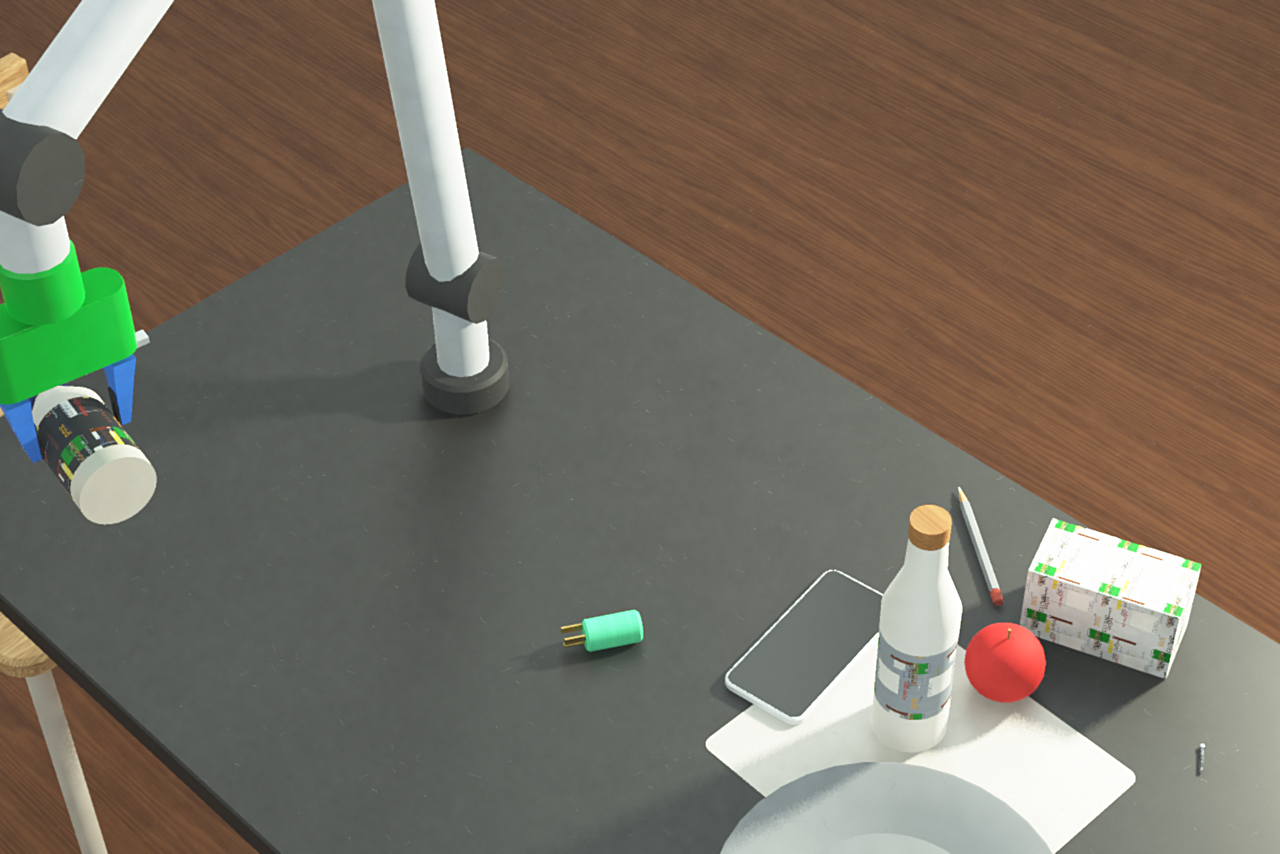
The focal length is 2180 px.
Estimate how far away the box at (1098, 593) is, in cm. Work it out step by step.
Physical size ~ 13.0 cm
Edge pixels: (1028, 570), (1187, 622)
Size in the image = sqrt((1187 - 1028)**2 + (622 - 570)**2) = 167 px
Distance = focal length * physical size / size in the image = 2180 * 13.0 / 167 = 169.7 cm
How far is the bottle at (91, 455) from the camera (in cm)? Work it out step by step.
Physical size ~ 10.9 cm
Edge pixels: (44, 392), (135, 513)
Size in the image = sqrt((135 - 44)**2 + (513 - 392)**2) = 151 px
Distance = focal length * physical size / size in the image = 2180 * 10.9 / 151 = 157.4 cm
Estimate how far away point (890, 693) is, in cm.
167.8
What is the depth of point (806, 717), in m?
1.738
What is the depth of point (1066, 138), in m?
3.768
